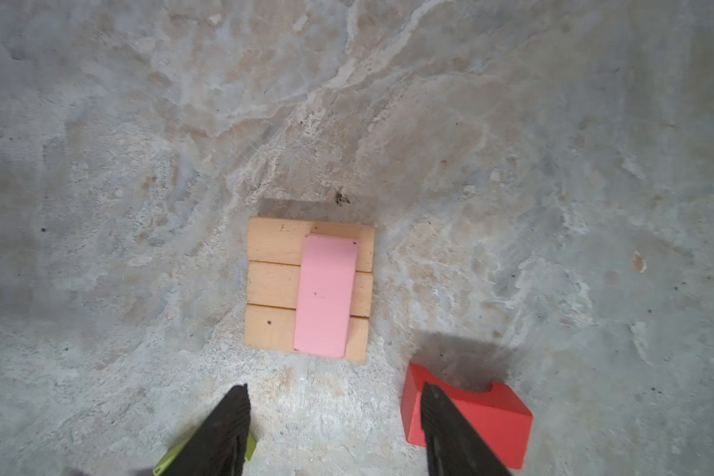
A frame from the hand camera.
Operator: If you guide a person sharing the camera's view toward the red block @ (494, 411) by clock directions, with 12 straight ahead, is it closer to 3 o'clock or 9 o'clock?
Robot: 3 o'clock.
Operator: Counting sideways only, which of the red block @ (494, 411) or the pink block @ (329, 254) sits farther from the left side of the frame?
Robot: The red block.
